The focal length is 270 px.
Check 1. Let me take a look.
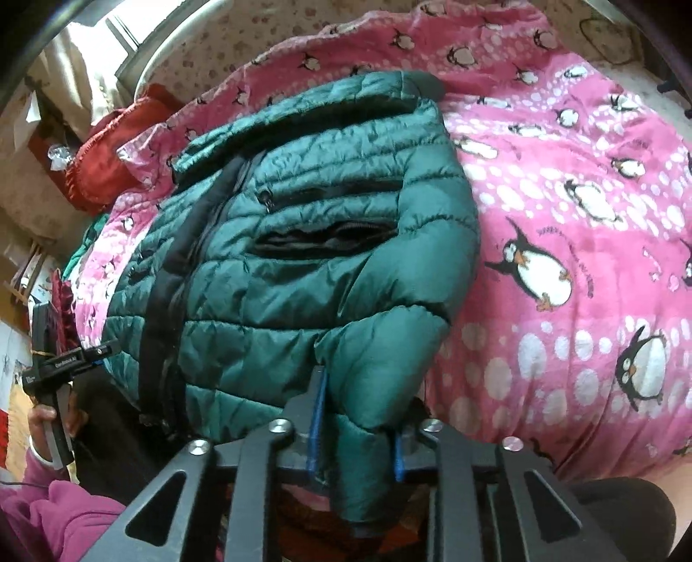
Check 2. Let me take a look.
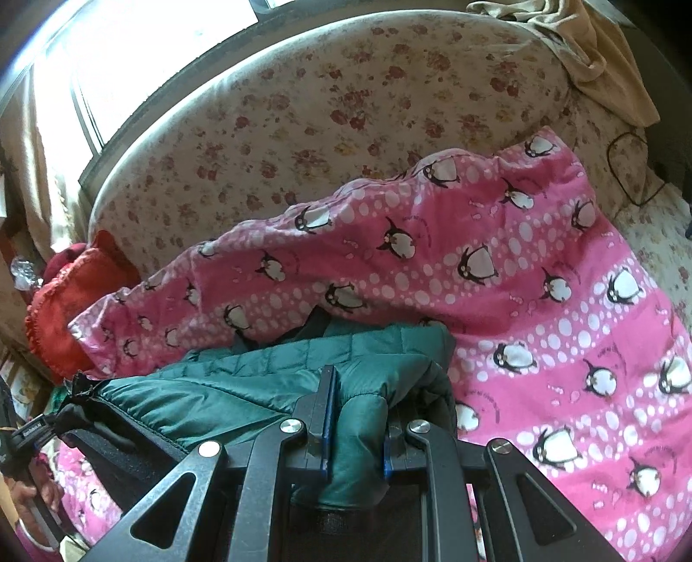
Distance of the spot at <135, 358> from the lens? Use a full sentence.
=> By my estimate, the spot at <135, 358> is 485 mm from the camera.
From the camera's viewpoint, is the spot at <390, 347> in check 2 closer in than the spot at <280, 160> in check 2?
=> yes
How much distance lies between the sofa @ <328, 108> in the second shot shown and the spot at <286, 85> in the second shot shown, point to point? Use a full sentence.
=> The distance from the sofa @ <328, 108> in the second shot shown to the spot at <286, 85> in the second shot shown is 87 mm.
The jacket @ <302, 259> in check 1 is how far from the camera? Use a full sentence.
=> Along the camera's viewing axis, the jacket @ <302, 259> in check 1 is 153 mm out.
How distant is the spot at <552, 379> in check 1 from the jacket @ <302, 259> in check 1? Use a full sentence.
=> The actual distance between the jacket @ <302, 259> in check 1 and the spot at <552, 379> in check 1 is close to 158 mm.
